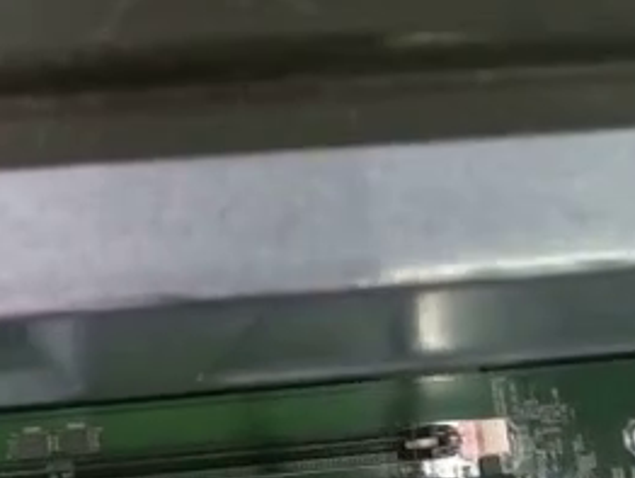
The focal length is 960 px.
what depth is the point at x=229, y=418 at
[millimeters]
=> It's roughly 189 millimeters from the lens.
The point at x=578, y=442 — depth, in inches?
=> The point at x=578, y=442 sits about 8.1 inches away.
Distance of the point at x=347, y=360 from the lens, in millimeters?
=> It's about 186 millimeters away.
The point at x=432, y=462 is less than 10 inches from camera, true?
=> yep
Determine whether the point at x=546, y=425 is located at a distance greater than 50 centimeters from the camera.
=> nope
